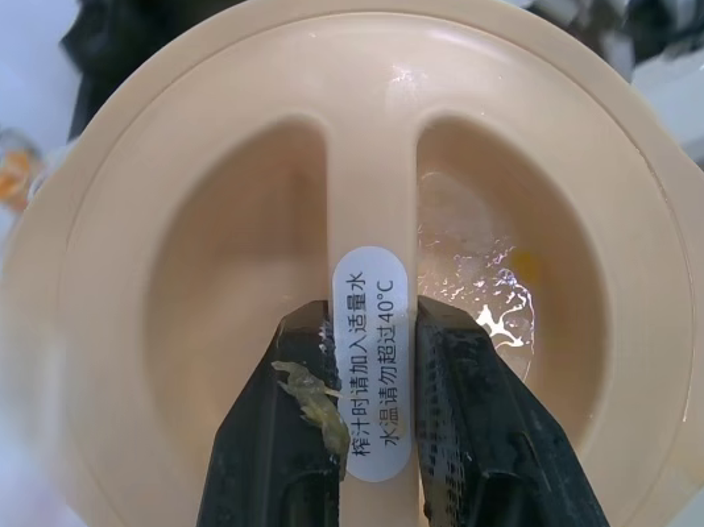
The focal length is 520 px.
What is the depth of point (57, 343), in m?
0.096
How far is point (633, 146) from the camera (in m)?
0.101
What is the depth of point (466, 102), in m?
0.100
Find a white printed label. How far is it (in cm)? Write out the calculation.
Pixel: (369, 278)
Edges: (368, 246), (376, 481)
Apparent size = √((376 − 368)² + (481 − 246)²) = 235 px
True size ≈ 4.2 cm
Distance = focal length × true size ÷ apparent size = 520 × 4.2 ÷ 235 = 9.3 cm
